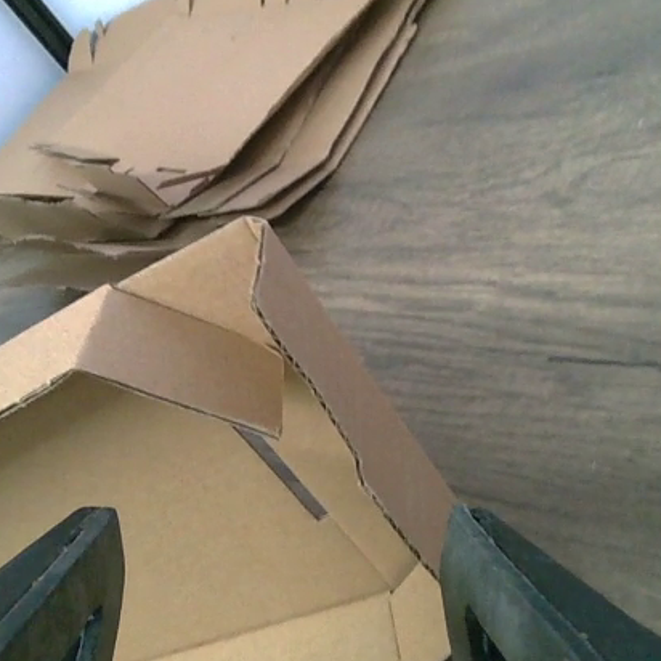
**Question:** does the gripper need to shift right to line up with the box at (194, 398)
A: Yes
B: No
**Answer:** B: No

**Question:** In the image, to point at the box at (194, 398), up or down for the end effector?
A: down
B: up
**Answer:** B: up

